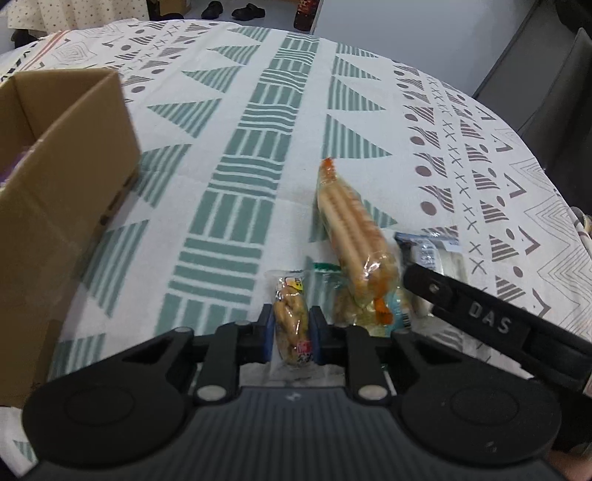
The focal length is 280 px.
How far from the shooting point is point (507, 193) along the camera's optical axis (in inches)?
10.62

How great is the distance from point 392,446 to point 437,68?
5.160 feet

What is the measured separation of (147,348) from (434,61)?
155.7 centimetres

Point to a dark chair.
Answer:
(555, 96)

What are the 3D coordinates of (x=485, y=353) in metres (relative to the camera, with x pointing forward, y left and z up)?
(0.178, -0.165, -0.091)

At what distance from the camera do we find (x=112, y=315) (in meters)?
0.14

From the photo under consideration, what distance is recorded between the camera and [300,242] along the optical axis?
0.631 feet

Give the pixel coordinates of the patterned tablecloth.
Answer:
(237,148)

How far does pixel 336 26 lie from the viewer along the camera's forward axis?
39.37 inches

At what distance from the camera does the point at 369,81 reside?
0.32m

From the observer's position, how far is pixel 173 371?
70mm

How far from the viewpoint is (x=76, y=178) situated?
0.372ft

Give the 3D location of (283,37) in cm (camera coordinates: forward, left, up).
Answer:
(35.1, 1.3, 33.6)

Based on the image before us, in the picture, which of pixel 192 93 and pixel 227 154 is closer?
pixel 227 154

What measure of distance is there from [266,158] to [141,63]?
26.9 centimetres

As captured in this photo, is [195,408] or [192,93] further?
[192,93]

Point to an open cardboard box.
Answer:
(59,207)

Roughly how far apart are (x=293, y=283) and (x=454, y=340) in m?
0.14

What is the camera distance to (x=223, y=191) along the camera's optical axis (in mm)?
202

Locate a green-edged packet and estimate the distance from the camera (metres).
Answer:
[326, 289], 0.179 metres

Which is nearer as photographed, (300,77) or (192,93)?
(192,93)
